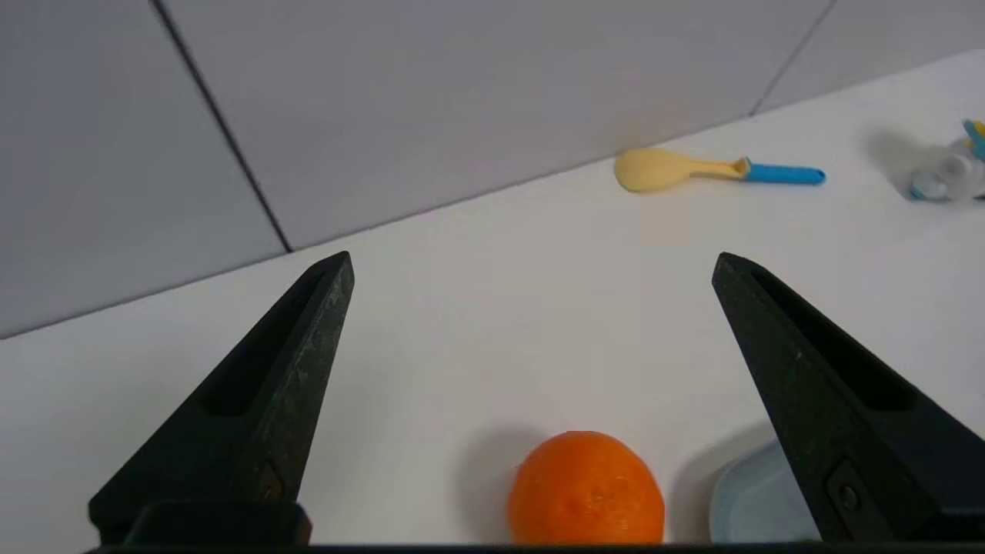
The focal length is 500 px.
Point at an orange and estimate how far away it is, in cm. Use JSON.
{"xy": [586, 498], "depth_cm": 22.0}
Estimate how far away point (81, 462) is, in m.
0.275
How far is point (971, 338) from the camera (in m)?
0.356
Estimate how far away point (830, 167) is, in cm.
42.6
